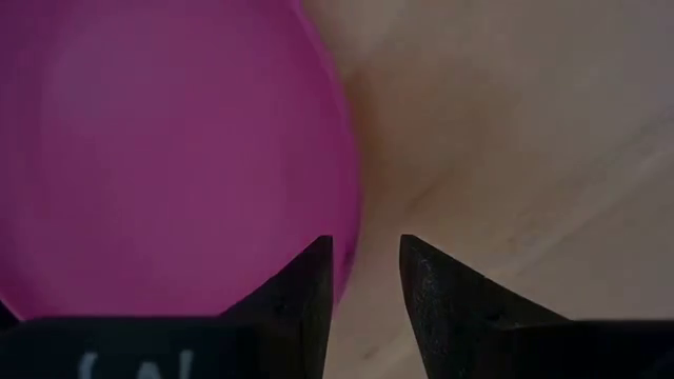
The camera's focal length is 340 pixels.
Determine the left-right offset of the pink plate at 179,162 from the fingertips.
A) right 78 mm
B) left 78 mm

B

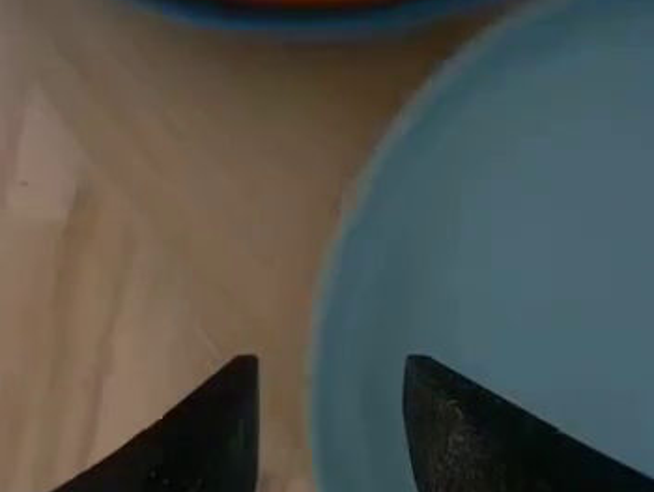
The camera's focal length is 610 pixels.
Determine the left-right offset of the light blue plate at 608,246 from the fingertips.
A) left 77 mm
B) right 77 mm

B

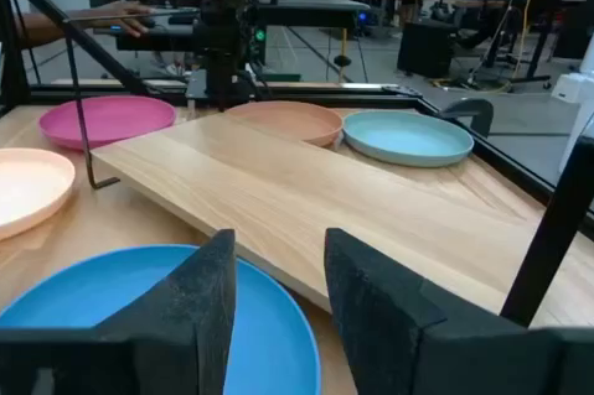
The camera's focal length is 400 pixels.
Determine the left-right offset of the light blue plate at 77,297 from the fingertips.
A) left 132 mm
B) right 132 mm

A

